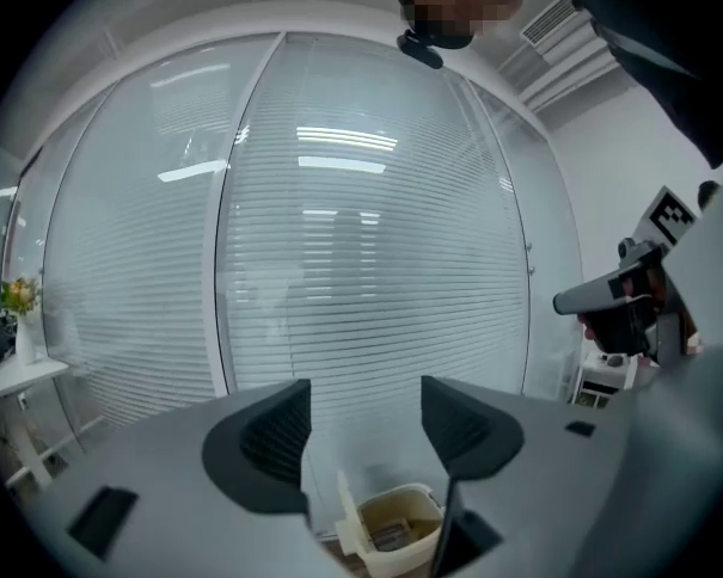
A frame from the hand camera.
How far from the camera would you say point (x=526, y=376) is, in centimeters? 50.8 cm
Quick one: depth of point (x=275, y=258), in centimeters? 29.9 cm
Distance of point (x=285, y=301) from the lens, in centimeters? 30.4 cm
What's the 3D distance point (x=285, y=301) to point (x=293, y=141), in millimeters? 320 mm
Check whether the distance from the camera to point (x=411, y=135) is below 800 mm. yes
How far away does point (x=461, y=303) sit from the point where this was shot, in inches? 15.5 in
